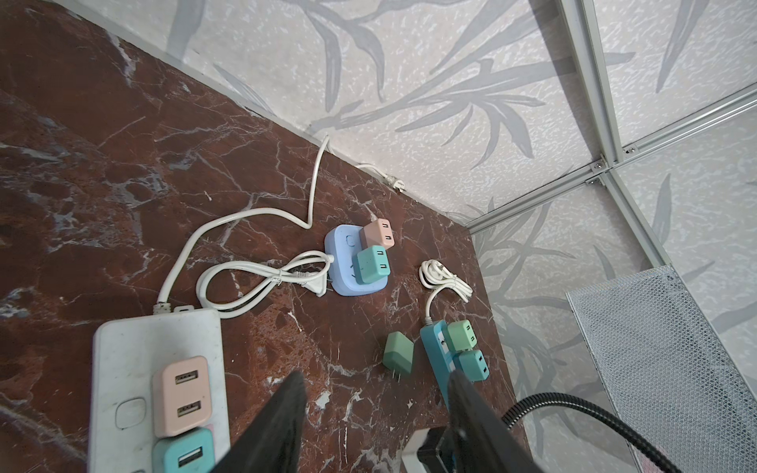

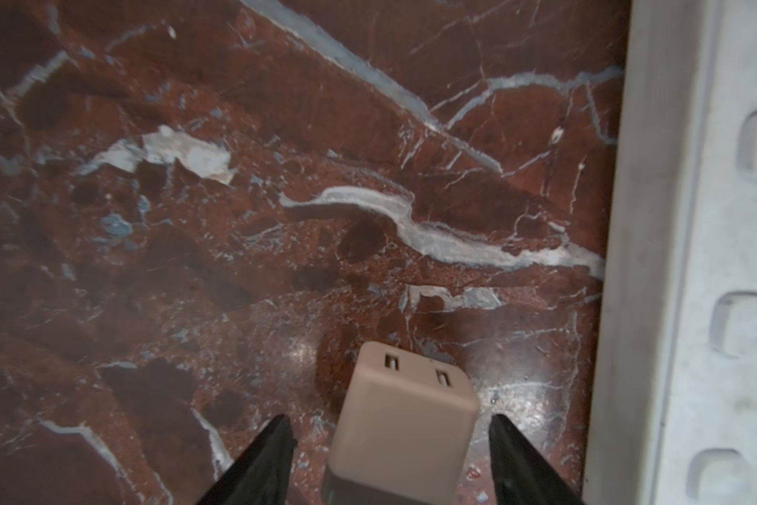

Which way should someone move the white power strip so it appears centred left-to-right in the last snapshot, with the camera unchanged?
Left.
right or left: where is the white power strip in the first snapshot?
Left.
